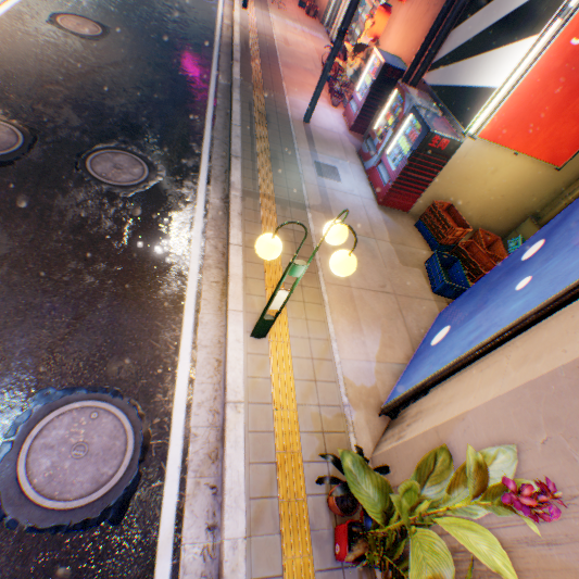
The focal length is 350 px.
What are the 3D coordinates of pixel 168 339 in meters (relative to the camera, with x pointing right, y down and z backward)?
(-1.66, 0.68, -4.83)

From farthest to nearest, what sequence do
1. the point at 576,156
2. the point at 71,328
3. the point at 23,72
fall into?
the point at 576,156 > the point at 23,72 > the point at 71,328

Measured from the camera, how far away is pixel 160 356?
15.3 ft

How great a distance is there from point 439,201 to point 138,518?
8.16 meters

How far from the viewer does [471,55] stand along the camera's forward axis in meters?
7.17

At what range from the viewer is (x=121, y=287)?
5041 millimetres

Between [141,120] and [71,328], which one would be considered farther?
[141,120]

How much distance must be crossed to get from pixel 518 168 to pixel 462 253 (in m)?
2.42

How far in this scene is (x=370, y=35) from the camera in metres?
10.6

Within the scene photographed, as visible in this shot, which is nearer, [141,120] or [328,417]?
[328,417]

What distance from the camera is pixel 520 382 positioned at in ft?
9.44

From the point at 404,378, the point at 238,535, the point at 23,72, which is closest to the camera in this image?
the point at 238,535

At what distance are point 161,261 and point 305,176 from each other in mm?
4271

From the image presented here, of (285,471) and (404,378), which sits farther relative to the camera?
(404,378)

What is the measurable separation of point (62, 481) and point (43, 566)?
2.16ft

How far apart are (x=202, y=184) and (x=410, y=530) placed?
21.2ft

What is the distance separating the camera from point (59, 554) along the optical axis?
326cm

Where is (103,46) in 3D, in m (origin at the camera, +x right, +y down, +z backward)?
(-4.93, -6.47, -9.00)

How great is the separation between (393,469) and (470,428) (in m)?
1.31

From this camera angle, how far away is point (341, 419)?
480cm

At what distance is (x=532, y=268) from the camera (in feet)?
13.0

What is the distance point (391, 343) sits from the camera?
5977 millimetres

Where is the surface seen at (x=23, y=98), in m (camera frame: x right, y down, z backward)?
(-5.22, -3.76, -6.70)
